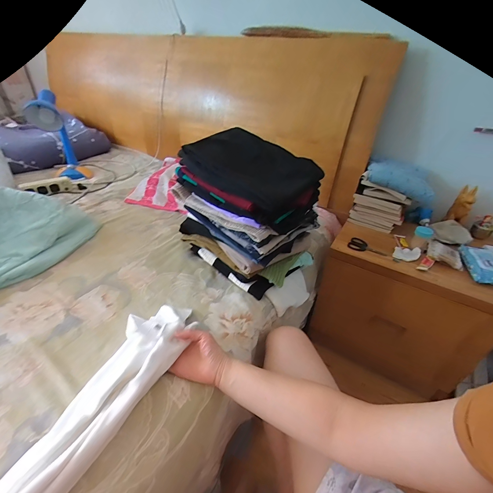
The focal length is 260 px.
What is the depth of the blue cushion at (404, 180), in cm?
85.7
